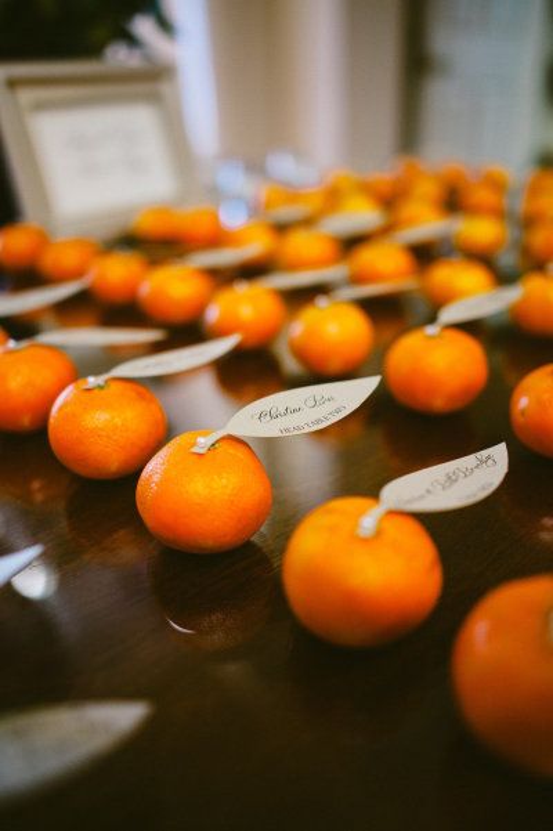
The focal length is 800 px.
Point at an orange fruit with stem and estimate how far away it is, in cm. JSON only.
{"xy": [360, 574], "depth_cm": 27.6}
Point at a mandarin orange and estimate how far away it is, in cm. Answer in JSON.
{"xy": [203, 495], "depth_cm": 32.3}
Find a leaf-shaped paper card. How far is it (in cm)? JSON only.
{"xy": [295, 411], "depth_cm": 35.6}
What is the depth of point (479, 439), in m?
0.427
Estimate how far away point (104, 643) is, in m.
0.300
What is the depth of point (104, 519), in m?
0.372
